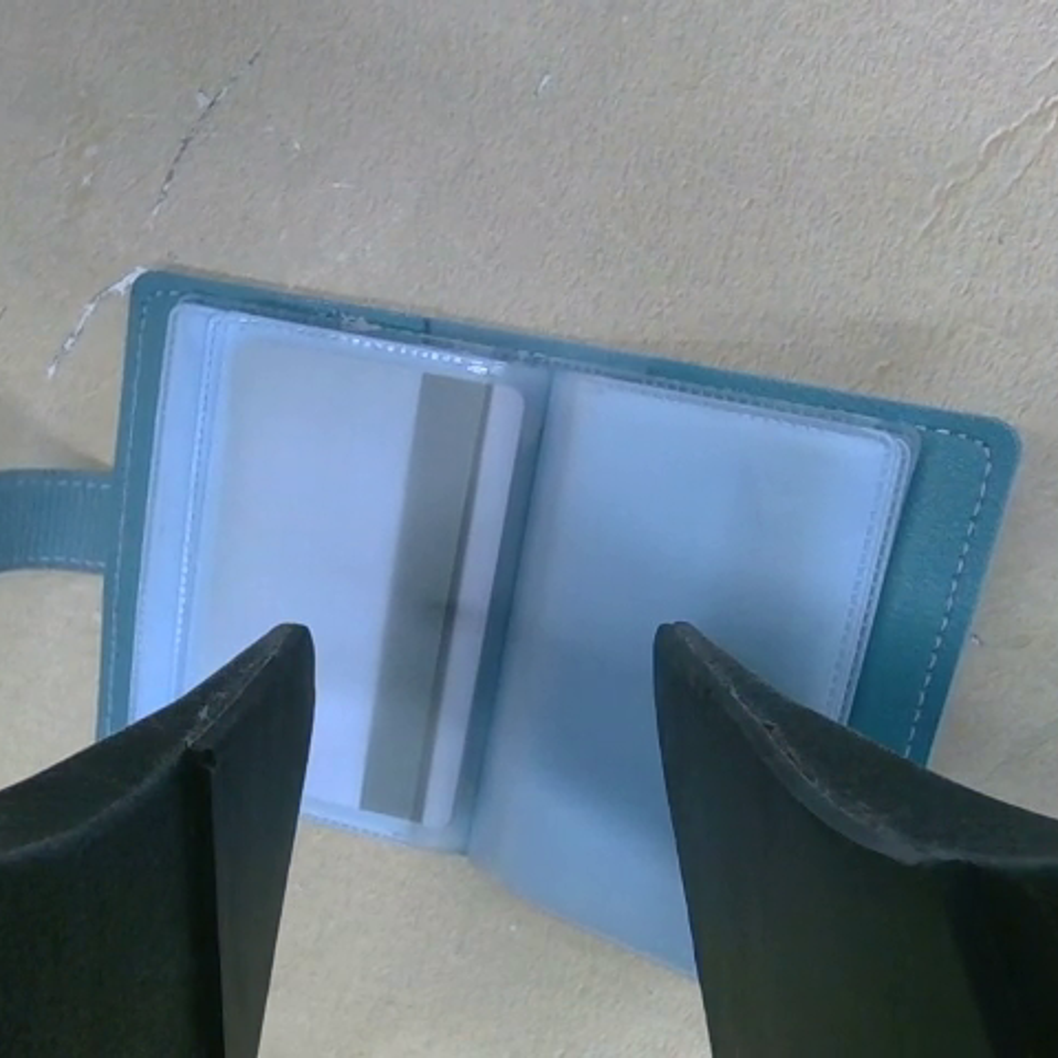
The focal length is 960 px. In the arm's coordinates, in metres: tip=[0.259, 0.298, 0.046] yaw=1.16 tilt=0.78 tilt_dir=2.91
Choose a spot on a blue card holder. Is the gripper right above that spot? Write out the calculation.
Blue card holder: at (483, 497)
Spot straight below the gripper: (508, 609)
Error right in the picture: about -0.005 m
Error up in the picture: about 0.021 m
Picture right, in the arm's axes = (cos(yaw), sin(yaw)) = (cos(1.16), sin(1.16)) = (0.399, 0.917)
Picture up, in the arm's axes = (-sin(yaw), cos(yaw)) = (-0.917, 0.399)
Move = error right * picture right + error up * picture up = -0.005 * (0.399, 0.917) + 0.021 * (-0.917, 0.399) = (-0.021, 0.004) m
Goal = tip + move = (0.259, 0.298) + (-0.021, 0.004) = (0.238, 0.302) m
Distance to move = sqrt((-0.021)^2 + 0.004^2) = 0.021 m
Lined up (within 0.02 m)? 0.021 >= 0.02, so no
